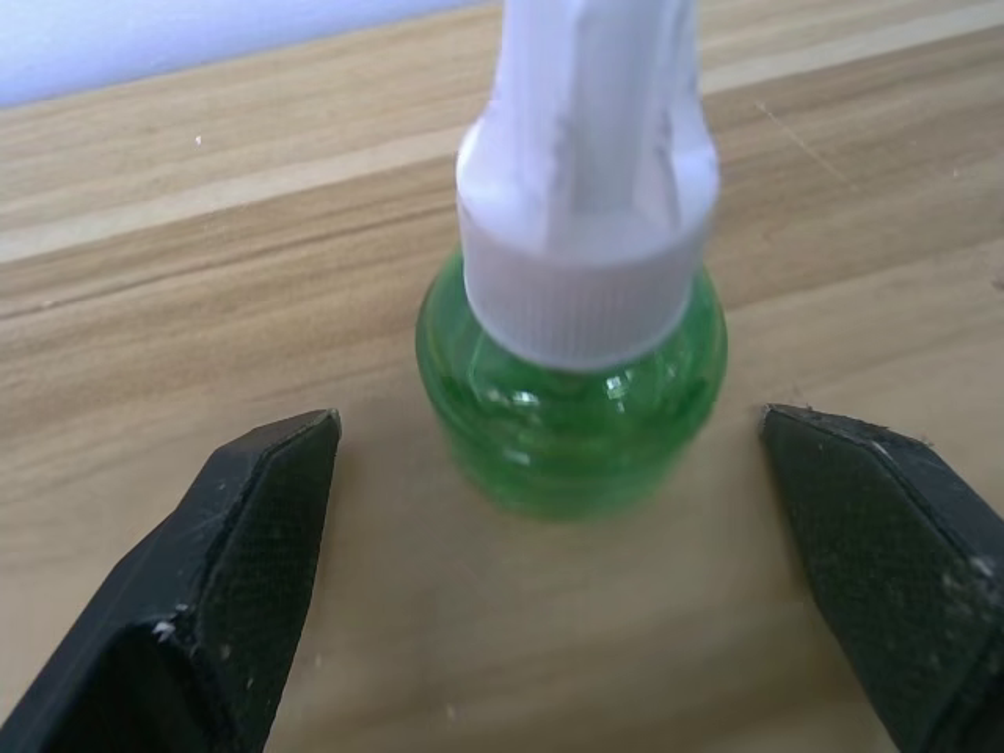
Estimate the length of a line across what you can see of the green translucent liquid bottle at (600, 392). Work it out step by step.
Actual size ≈ 4.5 cm
Edges: (424, 380), (715, 401)
Size in pixels = √((715 − 424)² + (401 − 380)²) = 292 px
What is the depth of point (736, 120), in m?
0.140
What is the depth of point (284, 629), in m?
0.073
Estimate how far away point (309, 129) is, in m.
0.148
